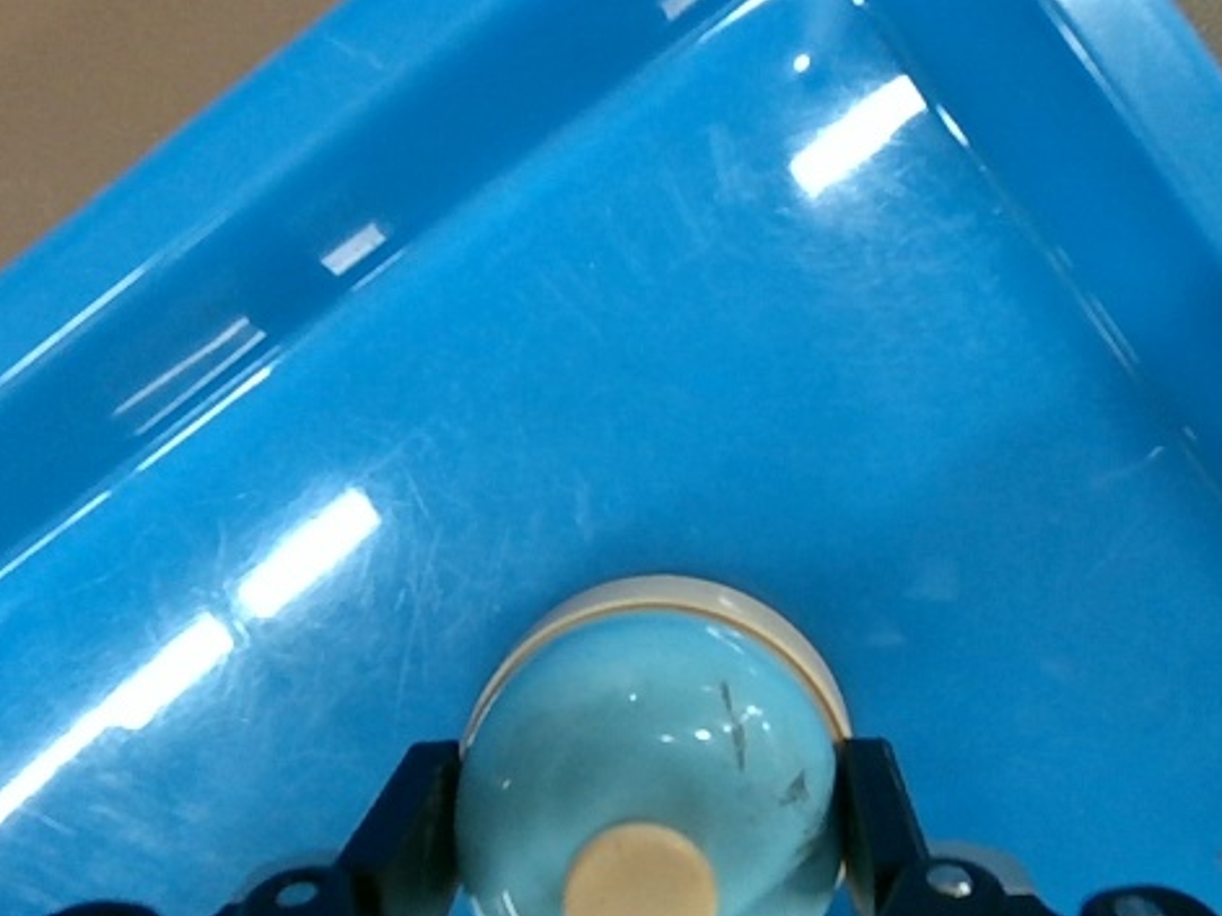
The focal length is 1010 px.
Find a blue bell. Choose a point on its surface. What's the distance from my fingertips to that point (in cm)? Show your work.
Where the fingertips would meet: at (647, 785), depth ~ 16.4 cm
Blue bell: at (652, 803), depth ~ 12.6 cm
Forward = object depth - fingertip depth = 12.6 - 16.4 = -3.8 cm
Right of the fingertips ~ 0.3 cm
Down from the fingertips ~ -1.1 cm
Distance = sqrt(forward**2 + right**2 + down**2) = sqrt((-3.8)**2 + 0.3**2 + (-1.1)**2) = 4.0 cm
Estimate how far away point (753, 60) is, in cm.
16.4
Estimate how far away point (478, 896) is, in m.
0.14
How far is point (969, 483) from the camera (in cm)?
16.7
